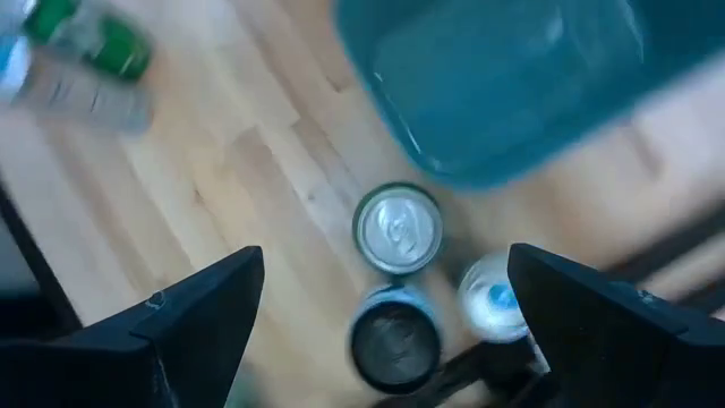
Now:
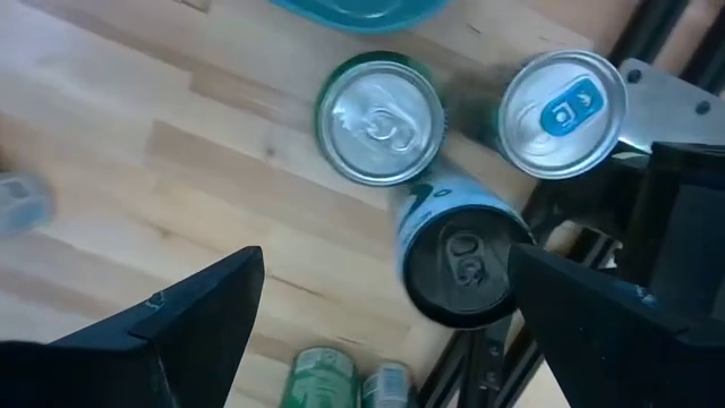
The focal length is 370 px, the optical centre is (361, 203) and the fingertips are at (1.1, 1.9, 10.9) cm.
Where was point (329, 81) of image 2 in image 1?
[386, 185]
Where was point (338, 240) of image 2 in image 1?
[308, 287]
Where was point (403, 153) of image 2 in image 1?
[401, 256]
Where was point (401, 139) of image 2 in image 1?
[404, 247]
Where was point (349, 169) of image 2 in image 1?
[362, 241]
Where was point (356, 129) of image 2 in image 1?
[383, 223]
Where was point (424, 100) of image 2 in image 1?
[432, 234]
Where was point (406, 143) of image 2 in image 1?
[406, 251]
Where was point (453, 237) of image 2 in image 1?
[400, 320]
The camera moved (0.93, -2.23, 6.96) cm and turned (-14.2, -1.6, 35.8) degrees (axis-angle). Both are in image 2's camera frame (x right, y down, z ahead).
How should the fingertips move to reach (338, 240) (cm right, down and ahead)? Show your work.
In image 1: (308, 287)
Lens distortion: small
Corrected for the turn = (308, 287) rotated by (14.2, 1.6, -35.8) degrees = (349, 211)
Disparity in y = 211 - 240 = -29 px
Pixels from centre = 211 - 203 = 8 px
Depth = (focal length * move down - pixels from centre * move ahead) / disparity = (370 * (-2.23) - 8 * 6.96) / (-29) = (-825.1 - 55.68) / (-29) = -880.78 / (-29) = 30.4 cm
Right of the camera = (x - centre x) * depth / focal length = (338 - 361) * 30.4 / 370 = -1.9 cm
Down from the camera = (y - centre y) * depth / focal length = (240 - 203) * 30.4 / 370 = 3.0 cm
Offset = (right, down, depth) - fingertips = (-1.9, 3.0, 30.4) - (1.1, 1.9, 10.9) = (-3.0, 1.1, 19.5) cm
Would closing now pinch that exact spot? no
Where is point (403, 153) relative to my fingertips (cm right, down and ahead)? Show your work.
In image 1: (401, 256)
Lens distortion: small
Corrected for the turn = (401, 256) rotated by (14.2, 1.6, -35.8) degrees = (407, 133)
Disparity in y = 133 - 153 = -20 px
Pixels from centre = 133 - 203 = -70 px
Depth = (focal length * move down - pixels from centre * move ahead) / disparity = (370 * (-2.23) - (-70) * 6.96) / (-20) = (-825.1 - (-487.2)) / (-20) = -337.9 / (-20) = 16.9 cm
Right of the camera = (x - centre x) * depth / focal length = (403 - 361) * 16.9 / 370 = 1.9 cm
Down from the camera = (y - centre y) * depth / focal length = (153 - 203) * 16.9 / 370 = -2.3 cm
Offset = (right, down, depth) - fingertips = (1.9, -2.3, 16.9) - (1.1, 1.9, 10.9) = (0.8, -4.2, 6.0) cm
Would closing now pinch that exact spot? no
